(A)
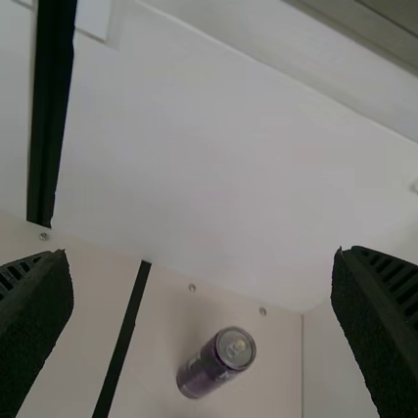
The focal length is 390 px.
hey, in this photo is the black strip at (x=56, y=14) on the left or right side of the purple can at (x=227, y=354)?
left
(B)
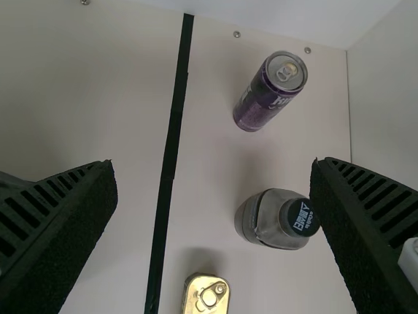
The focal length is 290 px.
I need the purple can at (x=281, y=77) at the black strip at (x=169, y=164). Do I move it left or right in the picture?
left
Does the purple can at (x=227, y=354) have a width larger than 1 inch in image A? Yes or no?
yes
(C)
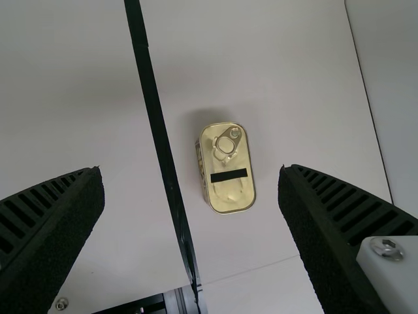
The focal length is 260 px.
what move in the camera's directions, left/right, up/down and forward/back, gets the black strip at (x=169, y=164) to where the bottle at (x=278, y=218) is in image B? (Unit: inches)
5.6 inches to the right, 2.0 inches down, 5.1 inches back
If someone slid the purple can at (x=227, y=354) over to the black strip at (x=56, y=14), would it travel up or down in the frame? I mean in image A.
up
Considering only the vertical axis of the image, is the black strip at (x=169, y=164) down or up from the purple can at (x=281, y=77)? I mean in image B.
down
